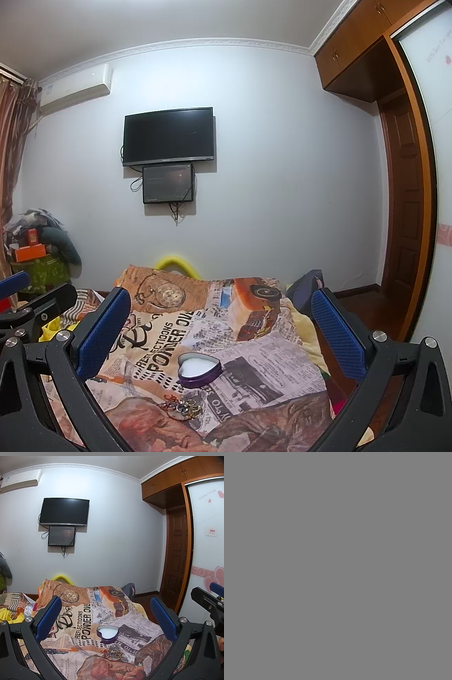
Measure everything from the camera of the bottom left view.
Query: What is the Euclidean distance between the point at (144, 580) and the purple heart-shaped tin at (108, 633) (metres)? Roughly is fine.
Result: 1.90 m
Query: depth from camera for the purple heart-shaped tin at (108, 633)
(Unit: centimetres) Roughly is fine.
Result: 39 cm
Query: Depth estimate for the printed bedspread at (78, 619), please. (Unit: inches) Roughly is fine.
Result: 19 in
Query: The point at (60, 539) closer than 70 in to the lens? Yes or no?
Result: Yes
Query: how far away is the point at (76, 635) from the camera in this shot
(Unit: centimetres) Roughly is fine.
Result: 36 cm
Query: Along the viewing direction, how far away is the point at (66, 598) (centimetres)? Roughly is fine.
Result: 72 cm
